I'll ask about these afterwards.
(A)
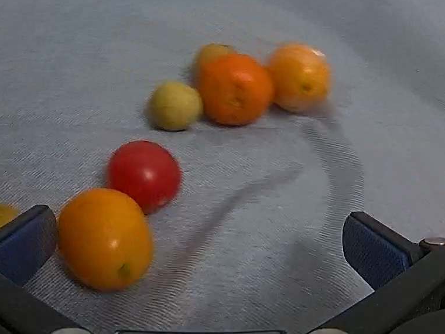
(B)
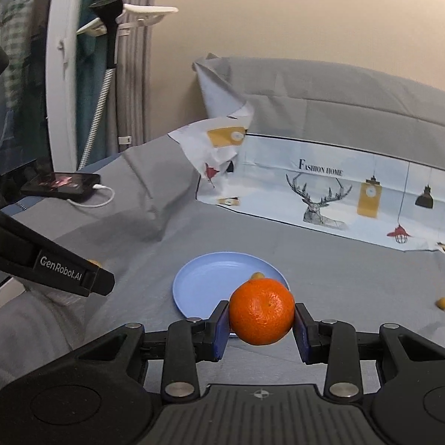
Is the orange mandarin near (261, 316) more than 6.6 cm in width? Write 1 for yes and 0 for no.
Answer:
0
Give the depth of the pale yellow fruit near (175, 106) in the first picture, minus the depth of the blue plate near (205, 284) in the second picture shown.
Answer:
-26.6 cm.
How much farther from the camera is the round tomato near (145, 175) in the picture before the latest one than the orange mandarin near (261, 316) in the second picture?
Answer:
4.7 cm.
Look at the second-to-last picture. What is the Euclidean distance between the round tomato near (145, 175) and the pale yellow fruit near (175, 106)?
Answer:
4.8 cm.
